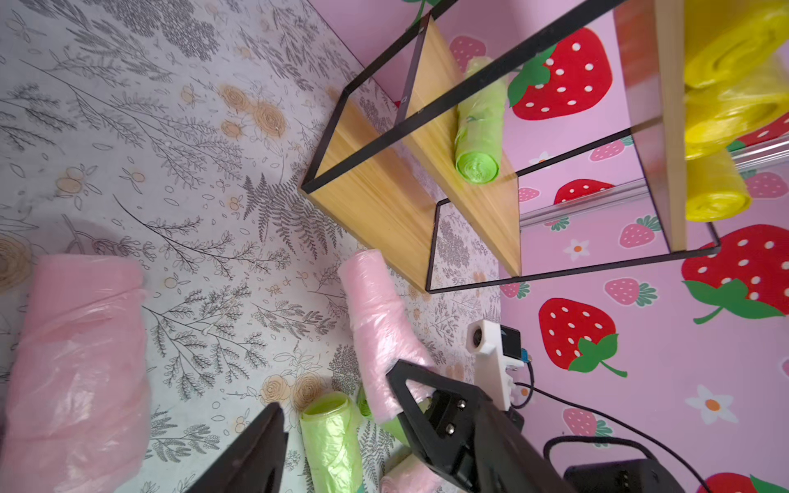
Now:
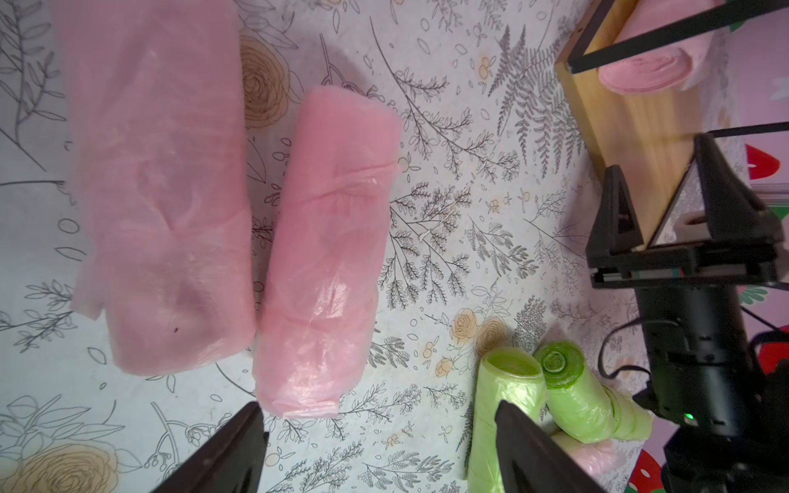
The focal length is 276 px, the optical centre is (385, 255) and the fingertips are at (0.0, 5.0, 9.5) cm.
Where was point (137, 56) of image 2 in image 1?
out of view
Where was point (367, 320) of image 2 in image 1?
[130, 415]
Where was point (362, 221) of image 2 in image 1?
[100, 339]
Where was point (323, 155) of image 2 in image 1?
[53, 302]
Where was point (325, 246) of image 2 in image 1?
[57, 368]
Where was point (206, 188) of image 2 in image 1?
out of view
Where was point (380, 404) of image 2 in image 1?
out of view
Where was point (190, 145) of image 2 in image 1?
out of view
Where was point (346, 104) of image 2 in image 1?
[73, 264]
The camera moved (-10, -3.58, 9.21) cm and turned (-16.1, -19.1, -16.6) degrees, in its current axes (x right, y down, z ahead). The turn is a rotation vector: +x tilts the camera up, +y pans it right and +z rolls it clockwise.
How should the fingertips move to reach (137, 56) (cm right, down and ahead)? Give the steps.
Match in image 1: out of view, so can't triangulate
Depth ≈ 8.5 cm
Right of the camera ≈ -7.6 cm
Down from the camera ≈ -5.8 cm
Offset = (right, down, depth) - fingertips = (-7.6, -5.8, 8.5) - (0.0, 5.0, 9.5) = (-7.6, -10.8, -1.0) cm
Between the fingers? no
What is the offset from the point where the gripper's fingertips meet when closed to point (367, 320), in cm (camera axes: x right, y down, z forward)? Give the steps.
Match in image 1: (130, 415)
Lens distortion: small
Corrected for the turn = (130, 415) rotated by (16.1, 19.1, 16.6) degrees = (260, 258)
Parallax in x = 260 - 367 = -107 px
Pixels from centre = 260 - 385 = -125 px
Depth = (focal length × move right - pixels from centre × move ahead) / parallax = (276 × (-10) - (-125) × 9.21) / (-107) = (-2760 - (-1151.25)) / (-107) = -1608.75 / (-107) = 15.0 cm
Right of the camera ≈ -0.9 cm
Down from the camera ≈ 3.3 cm
Offset = (right, down, depth) - fingertips = (-0.9, 3.3, 15.0) - (0.0, 5.0, 9.5) = (-0.9, -1.7, 5.5) cm
Between the fingers? no
